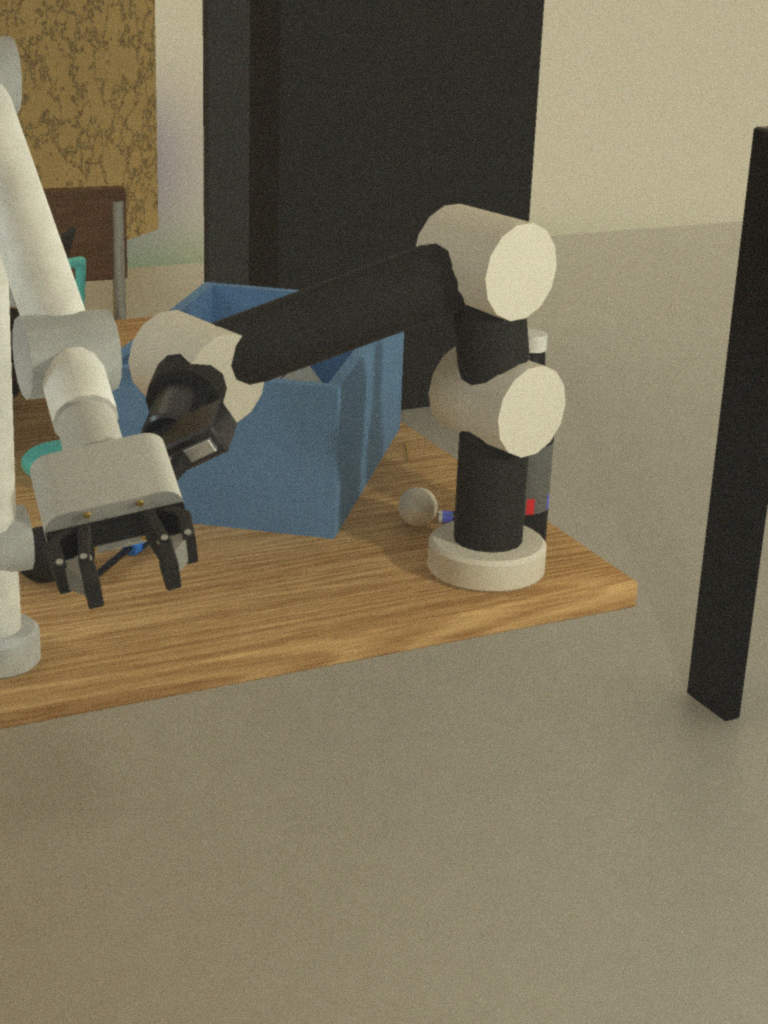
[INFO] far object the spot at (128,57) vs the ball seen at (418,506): The spot at (128,57).
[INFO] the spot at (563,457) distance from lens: 4.59 metres.
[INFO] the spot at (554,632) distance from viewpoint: 3.56 metres.
